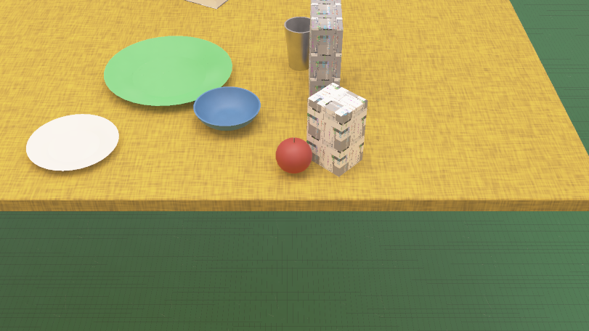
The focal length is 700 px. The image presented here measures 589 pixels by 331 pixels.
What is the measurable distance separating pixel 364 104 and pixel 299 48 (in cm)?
31.7

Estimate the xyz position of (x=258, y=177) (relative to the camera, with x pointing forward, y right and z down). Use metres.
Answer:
(1.232, -0.062, 0.021)

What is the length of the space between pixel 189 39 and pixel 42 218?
118.9 cm

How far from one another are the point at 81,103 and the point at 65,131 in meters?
0.098

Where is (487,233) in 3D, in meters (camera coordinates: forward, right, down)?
(2.399, 0.657, 0.231)

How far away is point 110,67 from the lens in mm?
1460

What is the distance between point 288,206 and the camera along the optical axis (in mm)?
1202

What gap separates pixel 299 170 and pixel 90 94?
49.1 centimetres

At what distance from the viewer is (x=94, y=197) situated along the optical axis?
1190mm

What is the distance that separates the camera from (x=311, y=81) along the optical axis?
1.296m

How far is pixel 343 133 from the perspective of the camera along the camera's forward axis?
117.6cm

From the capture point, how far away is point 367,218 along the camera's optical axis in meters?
2.447

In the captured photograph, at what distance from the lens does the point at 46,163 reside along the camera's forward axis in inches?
48.69

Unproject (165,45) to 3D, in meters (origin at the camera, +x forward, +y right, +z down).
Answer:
(1.538, -0.282, -0.263)

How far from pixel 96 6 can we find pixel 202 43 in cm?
34.3

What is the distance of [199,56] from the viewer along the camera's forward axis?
151.6cm

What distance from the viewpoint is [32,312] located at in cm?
213.0

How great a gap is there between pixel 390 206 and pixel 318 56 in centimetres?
29.7
